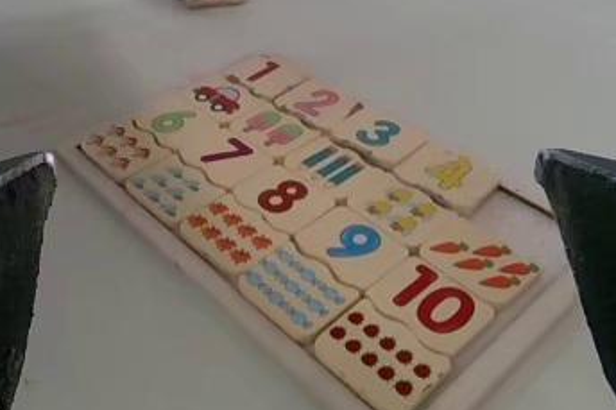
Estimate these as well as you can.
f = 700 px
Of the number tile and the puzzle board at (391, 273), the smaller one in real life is the number tile.
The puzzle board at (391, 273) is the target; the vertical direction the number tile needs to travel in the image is down.
